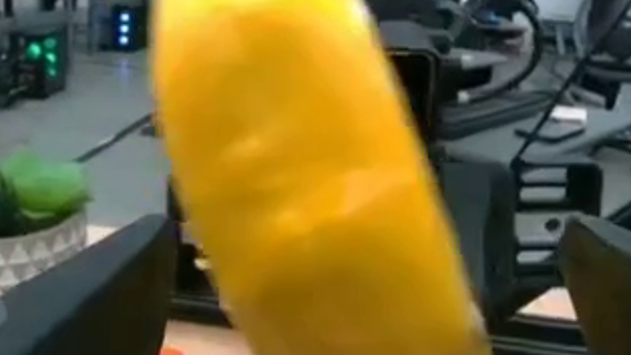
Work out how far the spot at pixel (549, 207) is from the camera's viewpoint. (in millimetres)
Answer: 287
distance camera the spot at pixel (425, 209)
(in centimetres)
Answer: 8.4
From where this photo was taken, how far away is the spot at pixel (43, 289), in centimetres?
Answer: 7.8
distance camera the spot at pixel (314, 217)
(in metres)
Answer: 0.079
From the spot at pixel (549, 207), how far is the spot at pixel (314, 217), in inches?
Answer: 9.1
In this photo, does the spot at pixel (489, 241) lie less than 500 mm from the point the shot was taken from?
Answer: yep
